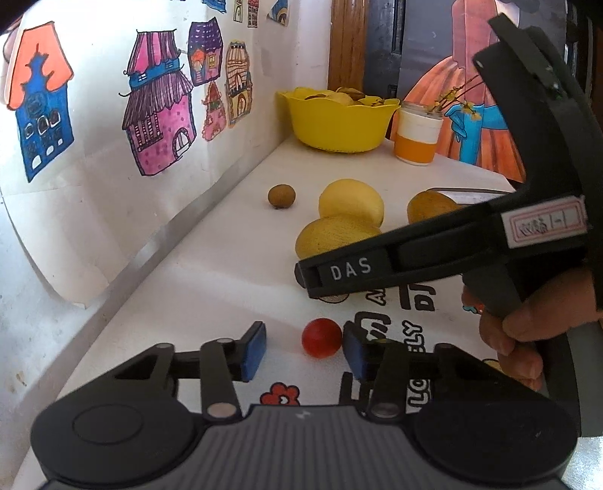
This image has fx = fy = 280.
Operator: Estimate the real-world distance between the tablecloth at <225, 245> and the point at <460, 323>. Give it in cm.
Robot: 20.2 centimetres.
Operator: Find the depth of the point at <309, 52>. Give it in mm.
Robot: 469 millimetres.
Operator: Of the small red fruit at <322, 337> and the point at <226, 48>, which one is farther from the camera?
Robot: The point at <226, 48>.
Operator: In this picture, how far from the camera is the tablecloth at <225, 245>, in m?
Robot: 0.235 metres.
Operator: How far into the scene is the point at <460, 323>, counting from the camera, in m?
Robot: 0.185 metres.
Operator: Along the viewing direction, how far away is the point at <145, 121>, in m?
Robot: 0.154 metres.
